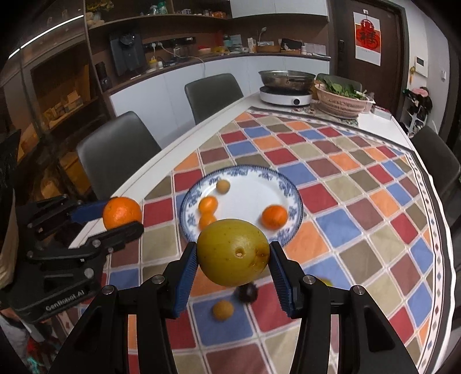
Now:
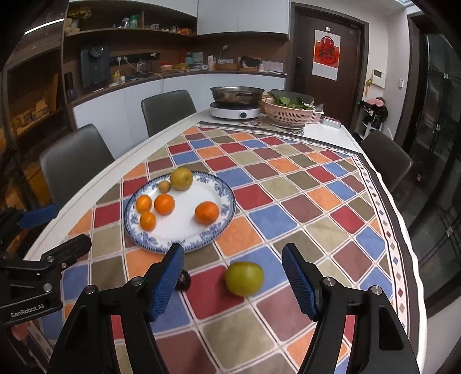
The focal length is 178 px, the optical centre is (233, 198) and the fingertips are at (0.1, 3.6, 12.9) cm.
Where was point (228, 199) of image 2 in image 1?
[295, 201]
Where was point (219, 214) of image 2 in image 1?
[287, 219]
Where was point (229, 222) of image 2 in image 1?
[298, 228]
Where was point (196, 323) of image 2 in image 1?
[259, 336]
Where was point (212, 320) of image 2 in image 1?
[275, 333]
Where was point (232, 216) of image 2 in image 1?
[301, 221]
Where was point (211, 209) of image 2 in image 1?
[280, 214]
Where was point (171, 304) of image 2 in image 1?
[235, 315]
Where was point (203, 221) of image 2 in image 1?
[270, 226]
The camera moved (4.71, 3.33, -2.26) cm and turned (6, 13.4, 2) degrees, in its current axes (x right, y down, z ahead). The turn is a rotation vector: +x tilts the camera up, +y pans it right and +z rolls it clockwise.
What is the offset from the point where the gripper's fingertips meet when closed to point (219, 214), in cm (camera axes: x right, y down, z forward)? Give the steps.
Match in image 1: (287, 219)
Lens distortion: too large to triangulate
Estimated depth ≈ 31.4 cm
Right of the camera ≈ -2.5 cm
Down from the camera ≈ 3.0 cm
From the fingertips = (right, down, depth) - fingertips = (-2.5, 3.0, 31.4) - (0.1, 3.6, 12.9) = (-2.6, -0.6, 18.5) cm
Between the fingers? no
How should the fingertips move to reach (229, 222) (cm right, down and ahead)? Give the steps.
Match in image 1: (298, 228)
Lens distortion: too large to triangulate
Estimated depth ≈ 29.6 cm
Right of the camera = (x - centre x) * depth / focal length = (229 - 233) * 29.6 / 178 = -0.7 cm
Down from the camera = (y - centre y) * depth / focal length = (222 - 198) * 29.6 / 178 = 4.0 cm
From the fingertips = (right, down, depth) - fingertips = (-0.7, 4.0, 29.6) - (0.1, 3.6, 12.9) = (-0.8, 0.4, 16.7) cm
Between the fingers? no
